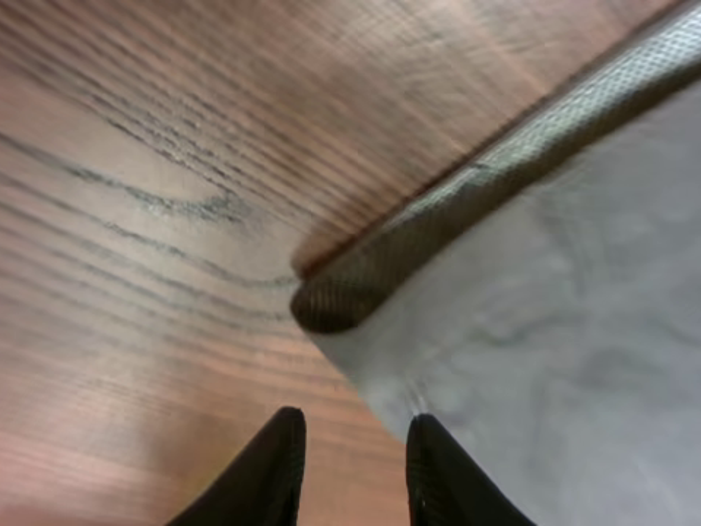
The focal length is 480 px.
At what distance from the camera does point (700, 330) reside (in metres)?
0.167

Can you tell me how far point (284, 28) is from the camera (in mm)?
99

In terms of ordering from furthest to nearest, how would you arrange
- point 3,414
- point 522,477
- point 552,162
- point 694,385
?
point 522,477 > point 694,385 > point 3,414 > point 552,162

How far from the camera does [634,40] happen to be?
0.348 ft

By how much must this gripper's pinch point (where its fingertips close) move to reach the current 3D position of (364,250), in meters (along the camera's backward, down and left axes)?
(-0.037, -0.037, -0.003)

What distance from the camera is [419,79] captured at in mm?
107

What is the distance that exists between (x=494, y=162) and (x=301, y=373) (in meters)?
0.090

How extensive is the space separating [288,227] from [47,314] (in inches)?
2.93

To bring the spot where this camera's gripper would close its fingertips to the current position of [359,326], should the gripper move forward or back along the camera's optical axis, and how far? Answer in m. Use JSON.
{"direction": "forward", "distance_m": 0.053}

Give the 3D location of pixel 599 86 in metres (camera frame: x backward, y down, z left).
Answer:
(-0.112, -0.042, -0.060)

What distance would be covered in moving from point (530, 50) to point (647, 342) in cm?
12.0

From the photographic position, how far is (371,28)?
0.100m

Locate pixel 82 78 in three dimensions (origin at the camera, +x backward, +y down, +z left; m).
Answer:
(-0.101, -0.039, 0.057)

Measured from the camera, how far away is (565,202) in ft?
0.424

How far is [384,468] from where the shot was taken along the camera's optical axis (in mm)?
195

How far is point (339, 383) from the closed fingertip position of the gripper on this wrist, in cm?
6.8

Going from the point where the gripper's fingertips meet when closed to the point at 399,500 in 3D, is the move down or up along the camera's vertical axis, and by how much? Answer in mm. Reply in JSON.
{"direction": "down", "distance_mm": 73}

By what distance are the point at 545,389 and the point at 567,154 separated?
3.87 inches

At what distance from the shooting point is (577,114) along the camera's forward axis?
11.5 centimetres

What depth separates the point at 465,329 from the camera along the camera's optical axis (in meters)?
0.154

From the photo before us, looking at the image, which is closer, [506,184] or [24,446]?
[506,184]

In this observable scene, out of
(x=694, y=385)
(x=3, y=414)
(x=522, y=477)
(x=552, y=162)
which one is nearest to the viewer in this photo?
(x=552, y=162)

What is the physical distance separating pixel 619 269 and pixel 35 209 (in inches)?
6.48

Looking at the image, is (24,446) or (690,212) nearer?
(690,212)

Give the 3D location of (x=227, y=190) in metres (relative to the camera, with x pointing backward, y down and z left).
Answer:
(-0.119, -0.018, 0.031)

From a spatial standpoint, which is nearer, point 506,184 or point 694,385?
point 506,184
